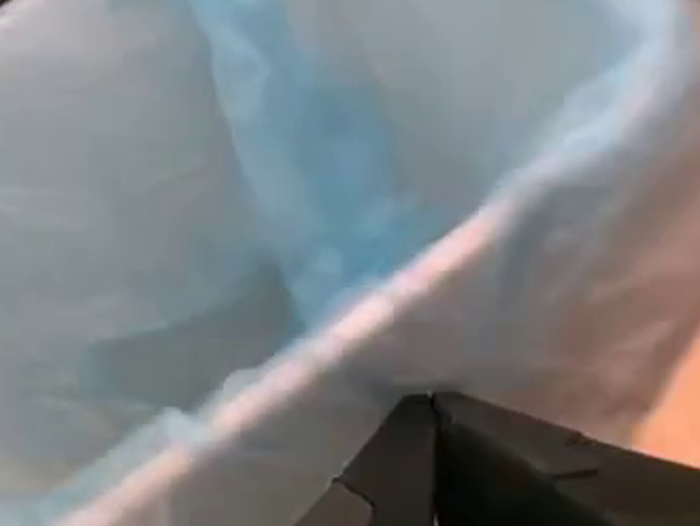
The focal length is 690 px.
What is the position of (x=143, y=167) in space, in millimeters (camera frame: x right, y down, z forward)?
(-72, -33, 245)

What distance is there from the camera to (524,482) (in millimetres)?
71

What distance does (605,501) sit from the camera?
0.056 metres

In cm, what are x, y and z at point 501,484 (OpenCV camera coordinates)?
(1.6, 2.4, 7.2)

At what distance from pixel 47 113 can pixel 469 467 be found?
20.2cm

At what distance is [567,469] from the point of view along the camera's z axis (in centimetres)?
6.6

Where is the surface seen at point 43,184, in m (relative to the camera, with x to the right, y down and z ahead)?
(-0.102, -0.026, 0.232)

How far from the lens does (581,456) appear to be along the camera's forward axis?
2.77 inches

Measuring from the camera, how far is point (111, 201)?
0.243 meters

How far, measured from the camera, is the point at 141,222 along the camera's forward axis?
0.248 meters

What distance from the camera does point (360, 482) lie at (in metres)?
0.074

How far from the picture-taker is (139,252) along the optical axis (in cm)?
24.8

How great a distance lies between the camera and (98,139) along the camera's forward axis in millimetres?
237
